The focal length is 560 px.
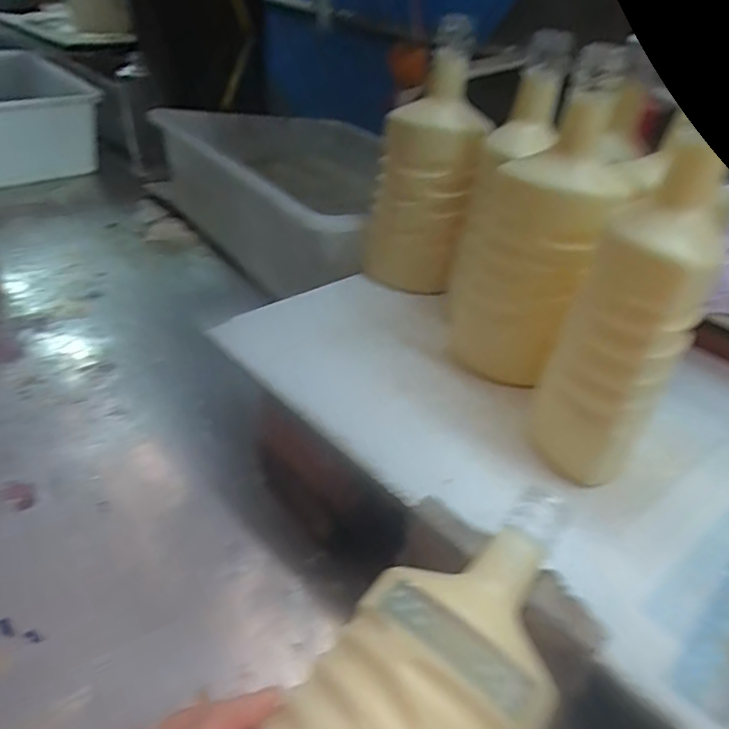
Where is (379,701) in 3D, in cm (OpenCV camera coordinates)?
(0.7, 14.8, 24.4)

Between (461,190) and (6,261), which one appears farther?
(6,261)

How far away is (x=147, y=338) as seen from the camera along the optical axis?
2.235ft

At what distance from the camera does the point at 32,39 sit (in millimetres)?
822

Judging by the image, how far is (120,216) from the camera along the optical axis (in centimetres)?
86.9

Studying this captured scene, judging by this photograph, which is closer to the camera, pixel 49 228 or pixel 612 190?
pixel 612 190

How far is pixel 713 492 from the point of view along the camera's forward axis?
402mm

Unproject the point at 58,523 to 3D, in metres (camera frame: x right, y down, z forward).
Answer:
(-0.259, 0.134, 0.471)

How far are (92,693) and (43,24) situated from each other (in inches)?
36.55

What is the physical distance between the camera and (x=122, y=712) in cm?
36.3

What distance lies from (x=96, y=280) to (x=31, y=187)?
272 millimetres

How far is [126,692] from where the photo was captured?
1.223ft

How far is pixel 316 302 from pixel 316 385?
0.132m

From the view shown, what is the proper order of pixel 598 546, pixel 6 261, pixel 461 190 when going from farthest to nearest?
pixel 6 261 > pixel 461 190 > pixel 598 546

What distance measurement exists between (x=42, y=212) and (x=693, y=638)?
93.5 centimetres

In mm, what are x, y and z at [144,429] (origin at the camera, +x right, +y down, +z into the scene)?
(-222, 66, 562)

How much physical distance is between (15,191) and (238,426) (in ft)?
1.947

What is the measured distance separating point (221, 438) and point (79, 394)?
0.165 metres

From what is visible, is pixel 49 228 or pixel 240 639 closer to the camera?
pixel 240 639

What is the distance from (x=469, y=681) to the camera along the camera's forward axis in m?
0.248

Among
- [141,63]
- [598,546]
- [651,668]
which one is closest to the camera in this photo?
[651,668]

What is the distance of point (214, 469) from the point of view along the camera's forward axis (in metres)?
0.530

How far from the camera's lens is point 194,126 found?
0.803 m
